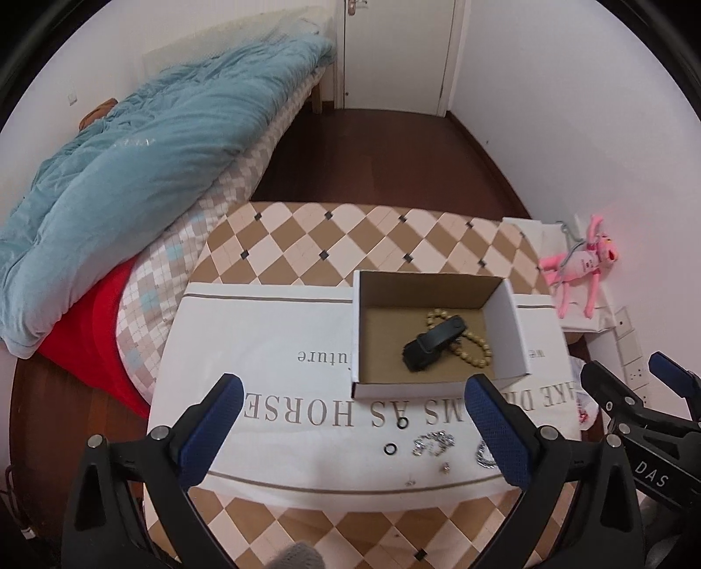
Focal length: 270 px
What is the depth value of the open cardboard box seen at (508, 324)? Report lengths in cm. About 26.7 centimeters
Is the table seen at (332, 236) more distant from the camera than 66 centimeters? (yes/no) No
Is the black watch seen at (432, 344) less than 14 centimeters out from the lens? (yes/no) No
Estimate how far from the lens the surface at (328, 525) is. Report lengths in cm. About 19.8 centimeters
Quick one: depth of the surface at (146, 202)? Report lengths in cm. About 29.4 centimeters
The surface at (572, 378) is it farther from camera than the surface at (300, 137)? (yes/no) No
Is the surface at (515, 288) or is the surface at (540, 257) the farther one from the camera? The surface at (540, 257)
How far back from the lens is the surface at (453, 337)? Report lengths in cm. About 26.0 centimeters
